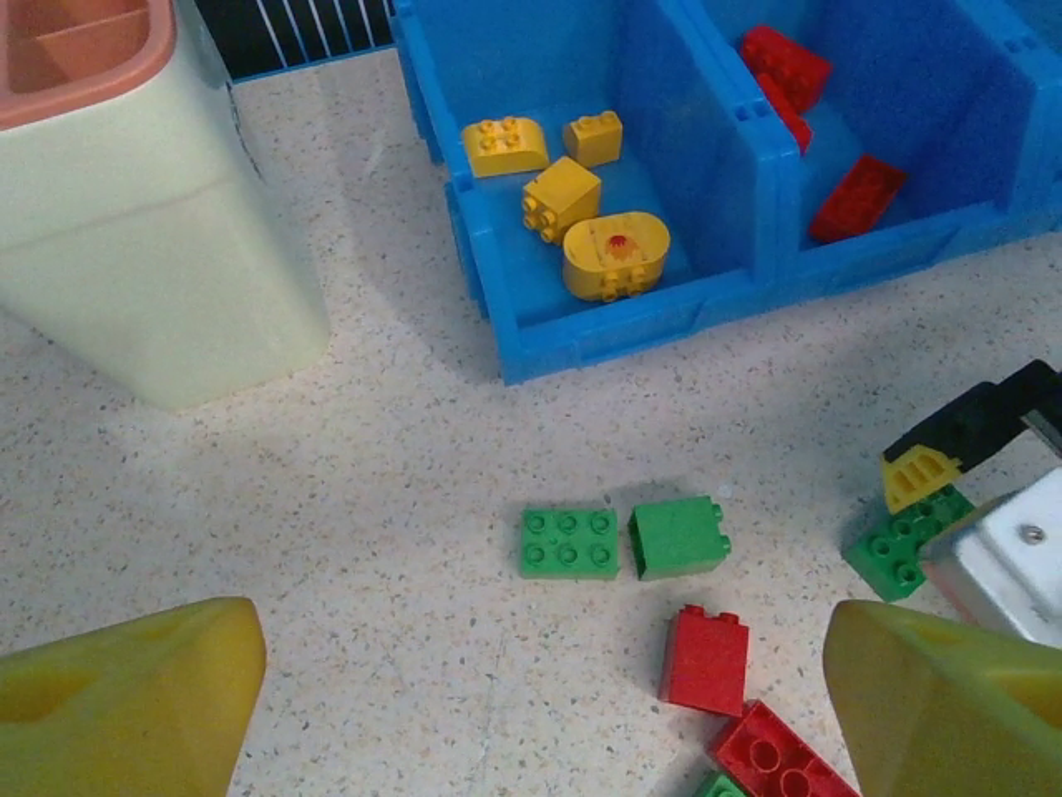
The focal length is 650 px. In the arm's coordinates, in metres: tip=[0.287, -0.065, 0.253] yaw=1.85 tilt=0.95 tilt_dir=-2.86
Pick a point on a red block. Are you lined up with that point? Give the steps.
Red block: pixel (706, 660)
Spot straight below the gripper: (545, 701)
Error right in the picture ≈ 0.071 m
Error up in the picture ≈ 0.017 m
Picture right, in the arm's axes = (cos(yaw), sin(yaw)) = (cos(1.85), sin(1.85)) = (-0.276, 0.961)
Picture up, in the arm's axes = (-sin(yaw), cos(yaw)) = (-0.961, -0.276)
Move = error right × picture right + error up × picture up = 0.071 × (-0.276, 0.961) + 0.017 × (-0.961, -0.276) = (-0.036, 0.064) m
New position = tip + move = (0.287, -0.065) + (-0.036, 0.064) = (0.251, -0.001) m
Distance to move = √((-0.036)² + 0.064²) = 0.073 m
Lined up (within 0.02 m)? 0.073 ≥ 0.02, so no
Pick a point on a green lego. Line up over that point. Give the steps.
Green lego: pixel (676, 540)
Spot straight below the gripper: (545, 701)
Error right in the picture ≈ 0.063 m
Error up in the picture ≈ 0.069 m
Picture right, in the arm's axes = (cos(yaw), sin(yaw)) = (cos(1.85), sin(1.85)) = (-0.276, 0.961)
Picture up, in the arm's axes = (-sin(yaw), cos(yaw)) = (-0.961, -0.276)
Move = error right × picture right + error up × picture up = 0.063 × (-0.276, 0.961) + 0.069 × (-0.961, -0.276) = (-0.084, 0.041) m
New position = tip + move = (0.287, -0.065) + (-0.084, 0.041) = (0.203, -0.024) m
Distance to move = √((-0.084)² + 0.041²) = 0.093 m
Lined up before the move (within 0.02 m)? 0.093 ≥ 0.02, so no
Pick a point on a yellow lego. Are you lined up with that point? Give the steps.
Yellow lego: pixel (561, 198)
Spot straight below the gripper: (545, 701)
Error right in the picture ≈ 0.009 m
Error up in the picture ≈ 0.279 m
Picture right, in the arm's axes = (cos(yaw), sin(yaw)) = (cos(1.85), sin(1.85)) = (-0.276, 0.961)
Picture up, in the arm's axes = (-sin(yaw), cos(yaw)) = (-0.961, -0.276)
Move = error right × picture right + error up × picture up = 0.009 × (-0.276, 0.961) + 0.279 × (-0.961, -0.276) = (-0.271, -0.068) m
New position = tip + move = (0.287, -0.065) + (-0.271, -0.068) = (0.016, -0.133) m
Distance to move = √((-0.271)² + (-0.068)²) = 0.279 m
Lined up (within 0.02 m)? 0.279 ≥ 0.02, so no
